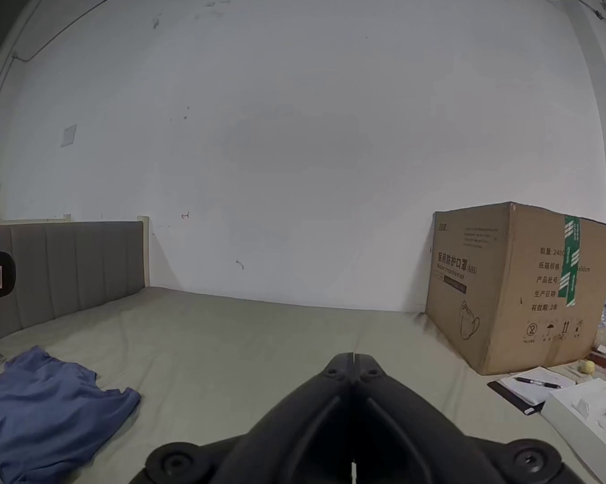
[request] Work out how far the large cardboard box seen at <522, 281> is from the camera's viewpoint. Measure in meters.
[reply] 0.498
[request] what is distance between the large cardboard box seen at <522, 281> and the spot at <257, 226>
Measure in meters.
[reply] 1.087
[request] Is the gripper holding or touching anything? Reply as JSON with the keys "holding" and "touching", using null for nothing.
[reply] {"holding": null, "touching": null}
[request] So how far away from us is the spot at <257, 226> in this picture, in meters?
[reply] 1.224
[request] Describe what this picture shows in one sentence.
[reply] A black gripper points out over a bed with a pale greenish cover, with crumpled blue cloth on the left, a big cardboard box and some small items on the right, and a plain white wall behind.
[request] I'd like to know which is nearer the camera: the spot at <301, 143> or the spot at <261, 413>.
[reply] spot at <261, 413>
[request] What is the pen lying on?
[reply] White paper
